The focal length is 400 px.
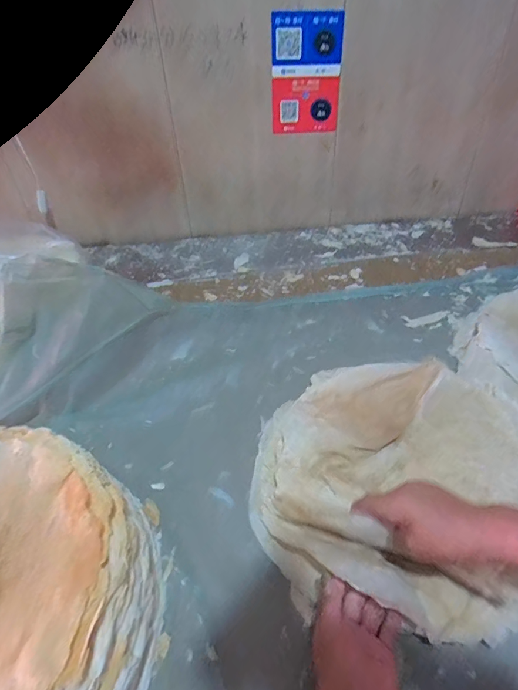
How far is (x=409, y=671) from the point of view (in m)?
0.396

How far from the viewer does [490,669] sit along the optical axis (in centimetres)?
38.8

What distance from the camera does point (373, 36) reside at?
0.882 m

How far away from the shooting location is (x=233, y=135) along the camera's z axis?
989 millimetres

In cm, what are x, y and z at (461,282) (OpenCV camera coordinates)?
(46.6, -14.5, 88.4)

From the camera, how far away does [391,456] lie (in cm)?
54.7

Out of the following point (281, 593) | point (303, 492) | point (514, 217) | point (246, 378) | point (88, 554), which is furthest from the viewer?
point (514, 217)

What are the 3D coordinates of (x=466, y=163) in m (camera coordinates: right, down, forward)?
(0.603, -0.529, 1.104)

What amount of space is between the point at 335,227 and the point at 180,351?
25.73 inches

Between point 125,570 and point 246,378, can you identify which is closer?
point 125,570

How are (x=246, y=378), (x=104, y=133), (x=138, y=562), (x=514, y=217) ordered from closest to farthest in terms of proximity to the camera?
(x=138, y=562), (x=246, y=378), (x=104, y=133), (x=514, y=217)

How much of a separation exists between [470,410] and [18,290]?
71.3 centimetres

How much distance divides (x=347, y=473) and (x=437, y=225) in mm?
912

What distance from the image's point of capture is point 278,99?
951 mm

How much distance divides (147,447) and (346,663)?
0.365 m

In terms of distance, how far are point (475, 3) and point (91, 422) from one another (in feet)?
4.229

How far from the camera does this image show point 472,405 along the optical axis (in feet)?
1.892

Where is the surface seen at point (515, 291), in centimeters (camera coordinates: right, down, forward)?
(56.5, -11.8, 84.4)

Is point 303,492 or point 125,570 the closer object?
point 125,570

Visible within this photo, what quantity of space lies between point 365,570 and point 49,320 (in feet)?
1.925

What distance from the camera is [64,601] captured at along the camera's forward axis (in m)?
0.338

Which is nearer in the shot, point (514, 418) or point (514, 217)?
point (514, 418)

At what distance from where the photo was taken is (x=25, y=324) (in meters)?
0.669
